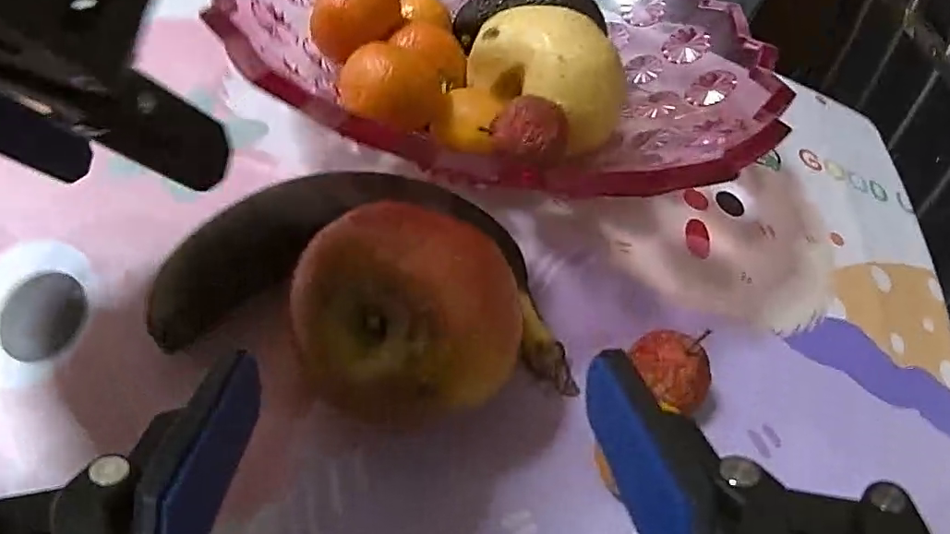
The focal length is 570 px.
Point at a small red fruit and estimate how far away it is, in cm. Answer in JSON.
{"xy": [532, 127], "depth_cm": 19.4}
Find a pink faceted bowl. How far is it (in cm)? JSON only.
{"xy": [513, 169], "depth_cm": 15.5}
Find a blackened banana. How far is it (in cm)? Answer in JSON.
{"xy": [227, 266], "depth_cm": 17.9}
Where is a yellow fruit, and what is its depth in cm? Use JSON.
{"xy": [559, 77], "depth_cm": 21.1}
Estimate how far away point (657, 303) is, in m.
0.22
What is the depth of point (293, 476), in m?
0.16
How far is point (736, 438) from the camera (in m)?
0.17
